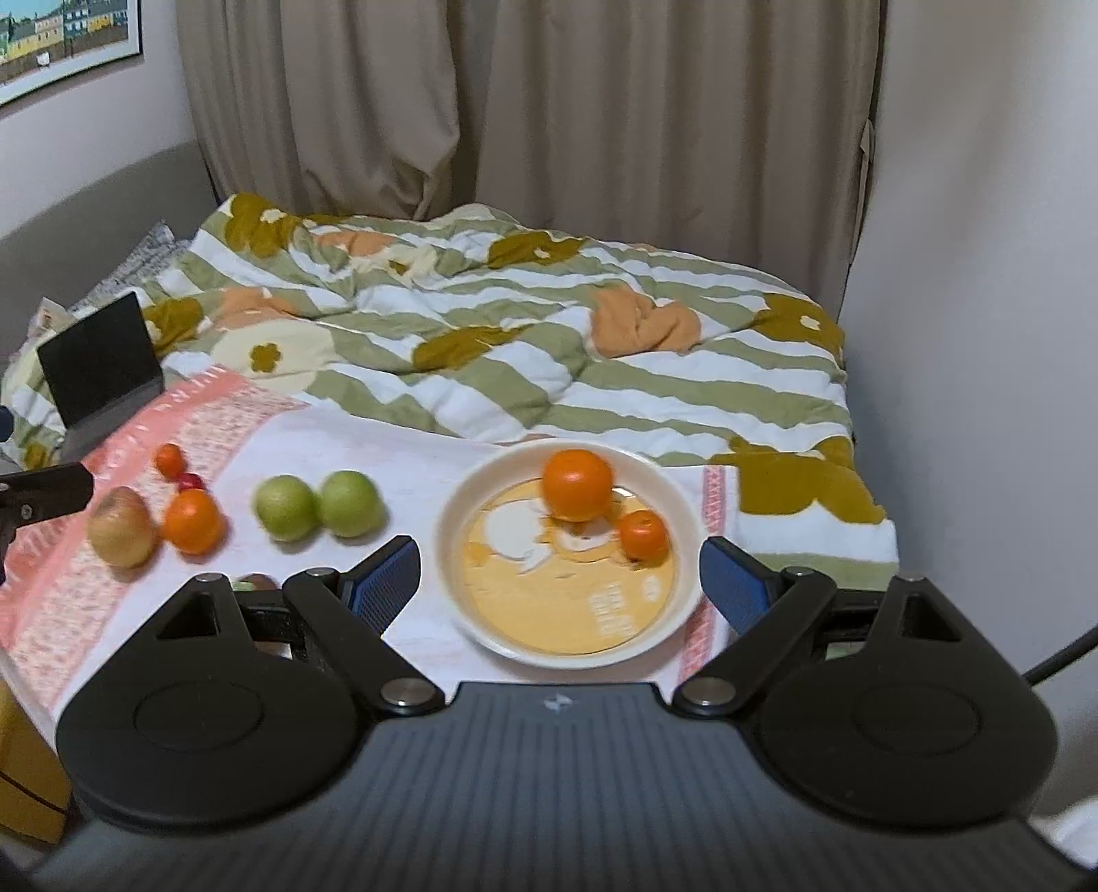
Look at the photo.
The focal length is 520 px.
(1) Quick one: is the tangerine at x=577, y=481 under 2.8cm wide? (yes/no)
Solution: no
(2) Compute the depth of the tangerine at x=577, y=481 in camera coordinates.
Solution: 38.0cm
